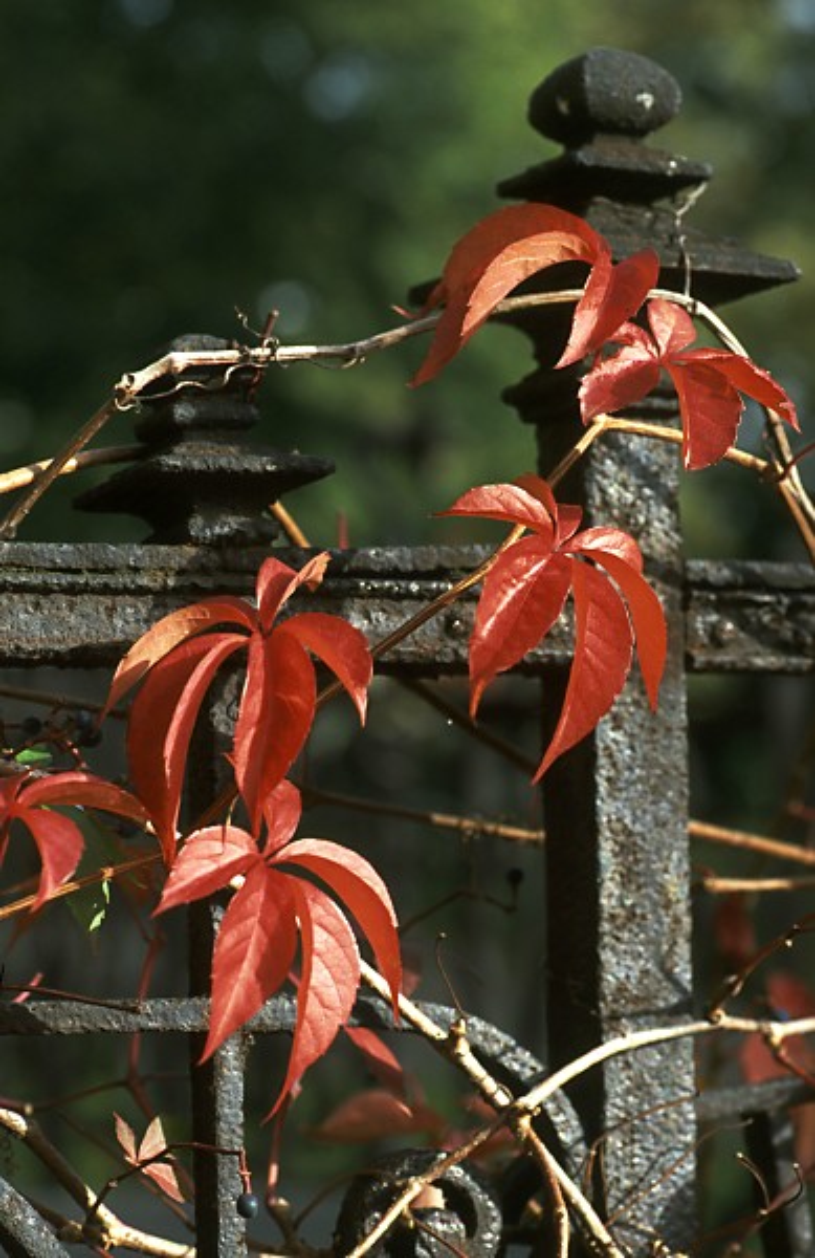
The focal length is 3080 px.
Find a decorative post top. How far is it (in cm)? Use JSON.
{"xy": [633, 172], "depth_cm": 137.1}
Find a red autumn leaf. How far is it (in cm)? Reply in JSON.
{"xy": [281, 925], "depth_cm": 111.9}
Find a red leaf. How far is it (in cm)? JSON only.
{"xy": [543, 598], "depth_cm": 117.2}
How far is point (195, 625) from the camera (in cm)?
116.2
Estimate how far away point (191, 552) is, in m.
1.243
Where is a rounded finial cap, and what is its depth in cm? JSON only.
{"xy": [604, 97], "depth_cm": 137.9}
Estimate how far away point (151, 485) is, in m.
1.260
